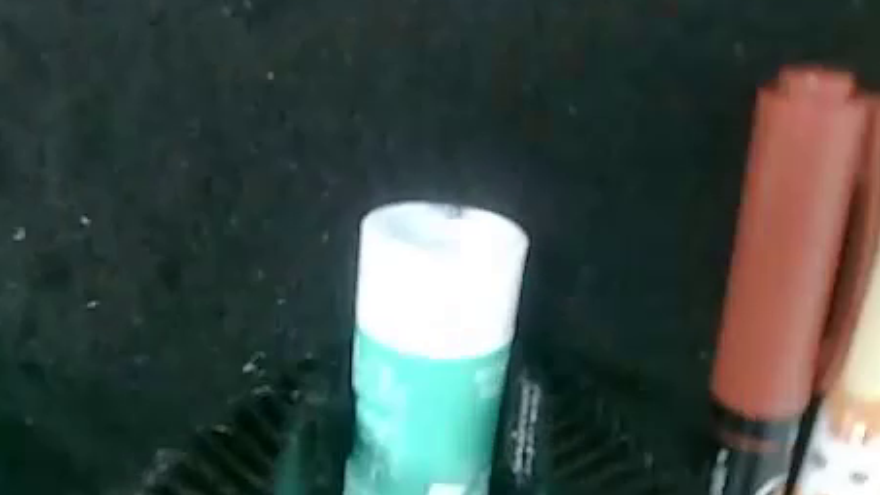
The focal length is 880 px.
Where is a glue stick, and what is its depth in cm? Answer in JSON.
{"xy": [440, 276], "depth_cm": 9.9}
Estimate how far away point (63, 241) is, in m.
0.12
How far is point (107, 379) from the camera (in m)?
0.13
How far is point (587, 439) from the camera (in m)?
0.11
